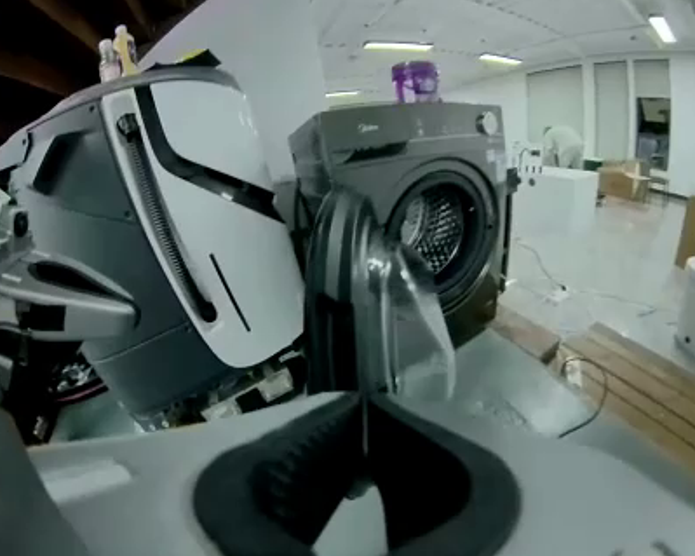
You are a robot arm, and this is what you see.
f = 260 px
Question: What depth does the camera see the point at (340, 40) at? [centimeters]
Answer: 316.6 cm

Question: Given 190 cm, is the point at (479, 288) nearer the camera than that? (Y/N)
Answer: Y

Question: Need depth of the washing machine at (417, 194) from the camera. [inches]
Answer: 25.4 in

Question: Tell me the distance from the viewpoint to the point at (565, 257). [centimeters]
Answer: 188.1 cm

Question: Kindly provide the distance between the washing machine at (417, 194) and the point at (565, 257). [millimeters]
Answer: 2131 mm

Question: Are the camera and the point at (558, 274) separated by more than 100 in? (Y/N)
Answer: N

